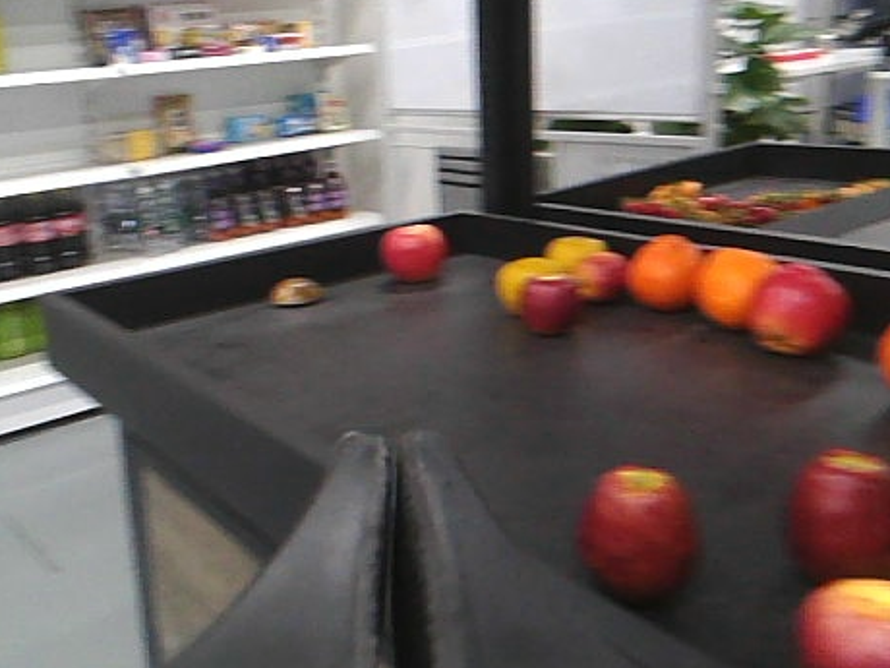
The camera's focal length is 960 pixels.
**Question:** Is the target, the apple seen at (881, 649), left or right of where the fingers are?
**Answer:** right

**Question:** How far forward is the apple seen at (881, 649), measured from the fingertips along where the gripper points? (Unit: mm) Just the number.
**Answer:** 254

**Question:** Report the apple seen at (881, 649)'s offset above or below the gripper's aim line in the tool frame. (Unit: mm) Just the number. Positive means up.
**Answer:** -260

